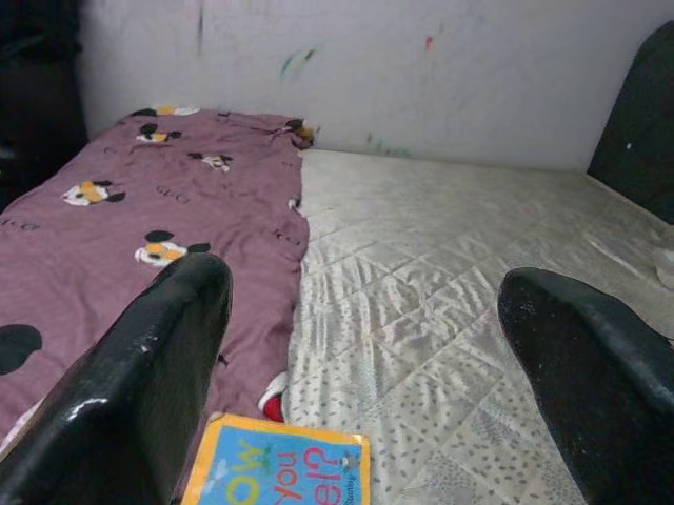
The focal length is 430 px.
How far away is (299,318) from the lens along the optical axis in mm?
694

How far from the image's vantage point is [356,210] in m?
1.081

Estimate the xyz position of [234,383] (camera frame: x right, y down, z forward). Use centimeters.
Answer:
(-13.1, 16.3, 53.1)

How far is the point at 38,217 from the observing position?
0.857 metres

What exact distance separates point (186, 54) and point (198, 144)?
0.326 m

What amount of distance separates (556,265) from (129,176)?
102.1 centimetres

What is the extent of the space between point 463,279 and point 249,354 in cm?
47.2

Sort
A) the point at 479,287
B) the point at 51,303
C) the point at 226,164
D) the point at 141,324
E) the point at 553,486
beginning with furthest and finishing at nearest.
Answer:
the point at 226,164, the point at 479,287, the point at 51,303, the point at 553,486, the point at 141,324

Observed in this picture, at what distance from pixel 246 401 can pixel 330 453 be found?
0.385 feet

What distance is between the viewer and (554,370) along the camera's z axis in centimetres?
8.0

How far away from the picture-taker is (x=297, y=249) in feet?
2.808

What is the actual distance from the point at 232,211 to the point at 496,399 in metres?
0.647

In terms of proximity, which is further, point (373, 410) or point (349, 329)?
point (349, 329)

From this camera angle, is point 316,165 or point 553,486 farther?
point 316,165

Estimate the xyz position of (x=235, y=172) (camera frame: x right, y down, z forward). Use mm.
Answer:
(-280, -212, 1144)

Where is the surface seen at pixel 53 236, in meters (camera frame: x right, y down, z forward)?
(-0.537, -0.029, 0.799)

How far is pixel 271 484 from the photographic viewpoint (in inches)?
17.06

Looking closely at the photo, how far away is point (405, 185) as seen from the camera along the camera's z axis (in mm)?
1275

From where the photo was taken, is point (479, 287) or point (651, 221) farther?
point (651, 221)

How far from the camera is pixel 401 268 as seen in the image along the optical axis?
862 millimetres

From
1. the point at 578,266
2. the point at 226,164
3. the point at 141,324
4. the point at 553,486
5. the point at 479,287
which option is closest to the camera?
the point at 141,324

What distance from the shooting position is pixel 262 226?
905 millimetres

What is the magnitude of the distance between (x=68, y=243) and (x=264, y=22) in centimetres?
90.9
